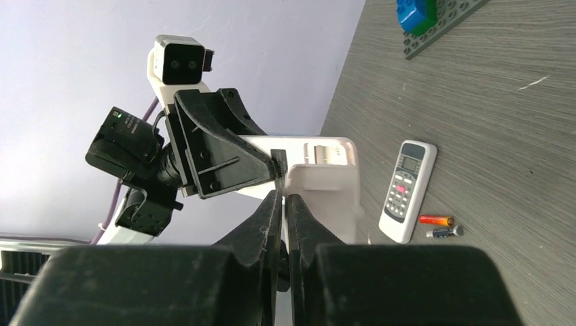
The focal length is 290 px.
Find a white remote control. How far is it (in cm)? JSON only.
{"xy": [416, 156], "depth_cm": 37.1}
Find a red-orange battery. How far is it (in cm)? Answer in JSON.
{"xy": [437, 220], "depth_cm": 33.3}
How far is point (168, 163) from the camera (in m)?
0.313
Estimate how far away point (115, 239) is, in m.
0.385
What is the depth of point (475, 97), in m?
0.323
